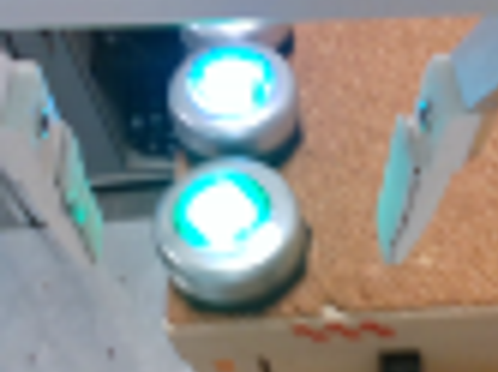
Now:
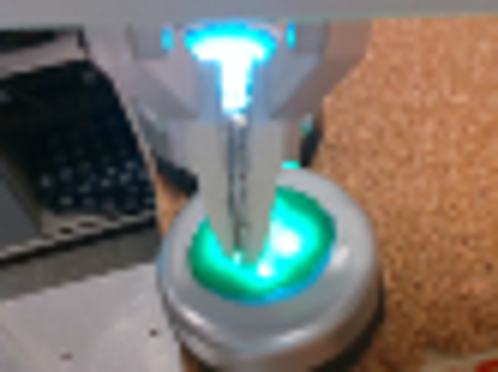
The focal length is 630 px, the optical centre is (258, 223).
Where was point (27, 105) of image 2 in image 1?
[127, 50]
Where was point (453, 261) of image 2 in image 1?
[363, 249]
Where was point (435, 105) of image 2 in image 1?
[391, 132]
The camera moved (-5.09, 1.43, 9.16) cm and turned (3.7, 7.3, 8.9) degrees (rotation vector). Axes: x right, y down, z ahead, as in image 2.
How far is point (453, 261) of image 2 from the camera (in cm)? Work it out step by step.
In image 1: (363, 249)
Lens distortion: small
With the camera's turn undone = (363, 249) rotated by (-3.7, -7.3, -8.9) degrees = (288, 279)
Disparity in x = 288 - 453 = -165 px
Pixels from centre = 288 - 258 = 30 px
Depth = (focal length · move right - pixels from centre · move ahead) / disparity = (630 · (-5.09) - 30 · 9.16) / (-165) = (-3206.7 - 274.8) / (-165) = -3481.5 / (-165) = 21.1 cm
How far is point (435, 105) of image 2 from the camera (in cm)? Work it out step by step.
In image 1: (391, 132)
Lens distortion: small
With the camera's turn undone = (391, 132) rotated by (-3.7, -7.3, -8.9) degrees = (296, 161)
Disparity in x = 296 - 435 = -139 px
Pixels from centre = 296 - 258 = 38 px
Depth = (focal length · move right - pixels from centre · move ahead) / disparity = (630 · (-5.09) - 38 · 9.16) / (-139) = (-3206.7 - 348.08) / (-139) = -3554.78 / (-139) = 25.6 cm
